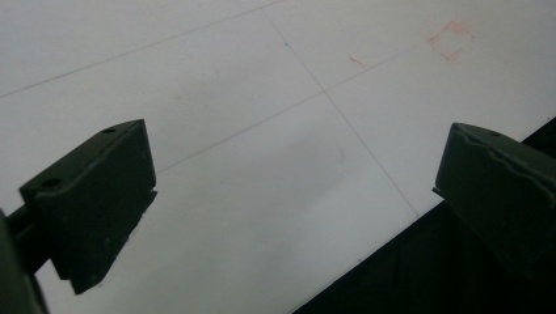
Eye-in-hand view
**What's the camera depth reading for the faint red sketched square located at (453, 41)?**
Approximately 24.9 cm

**what is distance of the surface at (428, 156) to the camera**
Approximately 20.2 cm

**quick q: the surface at (30, 126) under 8 cm from the cam? Answer yes or no.**
No

**Which is nearer to us in this shot, the surface at (345, 278) or the surface at (492, 69)?**
The surface at (345, 278)

**Give the depth of the surface at (426, 102) relative to the camera.**
Approximately 22.0 cm

